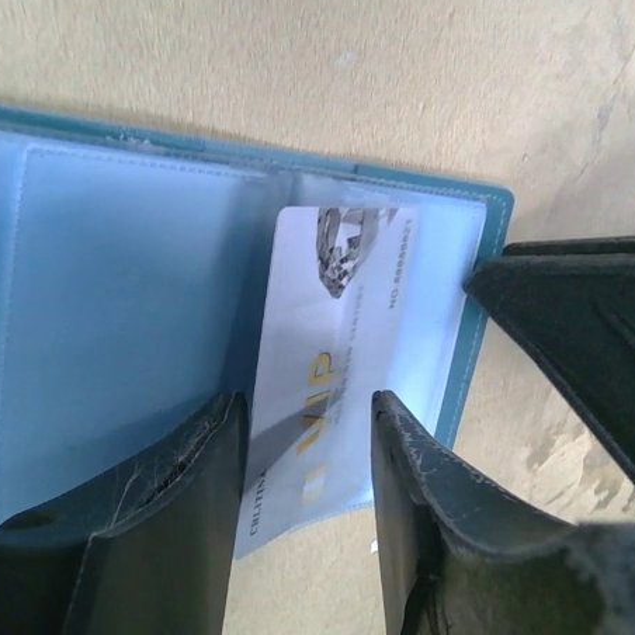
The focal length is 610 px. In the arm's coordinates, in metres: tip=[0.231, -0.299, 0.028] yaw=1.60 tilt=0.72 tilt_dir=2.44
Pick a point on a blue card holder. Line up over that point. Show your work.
Blue card holder: at (63, 235)
Spot straight below the gripper: (302, 401)
Offset right in the picture ≈ -0.049 m
Offset up in the picture ≈ 0.045 m
Picture right, in the arm's axes = (cos(yaw), sin(yaw)) = (cos(1.60), sin(1.60)) = (-0.029, 1.000)
Picture up, in the arm's axes = (-sin(yaw), cos(yaw)) = (-1.000, -0.029)
Move = offset right × picture right + offset up × picture up = -0.049 × (-0.029, 1.000) + 0.045 × (-1.000, -0.029) = (-0.044, -0.050) m
New position = tip + move = (0.231, -0.299) + (-0.044, -0.050) = (0.187, -0.349) m
Length of the move = √((-0.044)² + (-0.050)²) = 0.067 m
Already lined up (within 0.02 m)? 0.067 ≥ 0.02, so no
